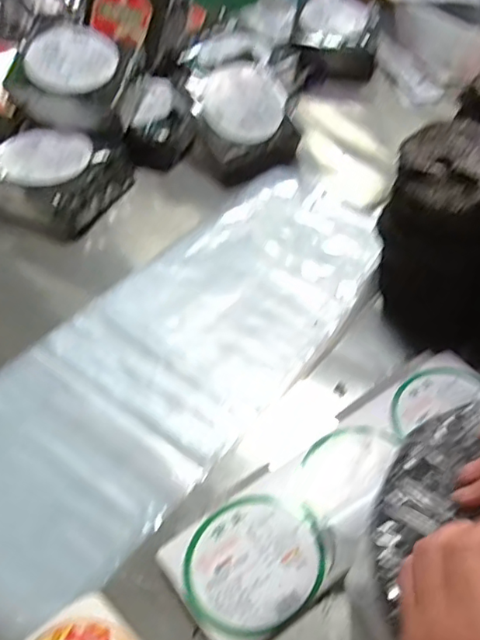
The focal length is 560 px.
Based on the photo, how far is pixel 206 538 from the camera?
68.3cm

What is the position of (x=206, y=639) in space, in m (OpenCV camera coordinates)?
(-0.035, 0.374, 0.628)

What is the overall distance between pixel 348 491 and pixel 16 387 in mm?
498

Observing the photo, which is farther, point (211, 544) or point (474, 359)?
point (474, 359)

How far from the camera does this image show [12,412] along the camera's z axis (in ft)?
2.807

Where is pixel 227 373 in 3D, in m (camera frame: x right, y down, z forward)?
(-0.010, 0.090, 0.873)

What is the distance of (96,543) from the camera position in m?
0.743

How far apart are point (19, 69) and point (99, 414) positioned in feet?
2.201

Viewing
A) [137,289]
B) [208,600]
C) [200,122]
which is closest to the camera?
[208,600]

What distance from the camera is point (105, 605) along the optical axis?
67.4 cm

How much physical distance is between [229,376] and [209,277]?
0.205 metres

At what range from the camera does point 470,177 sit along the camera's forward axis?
0.734 meters

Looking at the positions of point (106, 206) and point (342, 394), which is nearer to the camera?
point (342, 394)

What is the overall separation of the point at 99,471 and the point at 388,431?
0.395m

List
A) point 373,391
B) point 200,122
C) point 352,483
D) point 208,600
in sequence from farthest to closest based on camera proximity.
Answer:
point 200,122, point 373,391, point 352,483, point 208,600

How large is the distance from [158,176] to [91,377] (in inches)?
18.55

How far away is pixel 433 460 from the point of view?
342mm

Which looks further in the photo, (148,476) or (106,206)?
(106,206)

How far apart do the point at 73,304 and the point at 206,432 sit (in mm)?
367

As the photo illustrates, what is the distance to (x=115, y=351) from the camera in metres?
0.925

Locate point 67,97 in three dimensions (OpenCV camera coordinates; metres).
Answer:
(-0.280, -0.378, 1.161)

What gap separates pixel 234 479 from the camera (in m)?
0.750

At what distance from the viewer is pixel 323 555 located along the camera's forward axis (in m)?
0.642
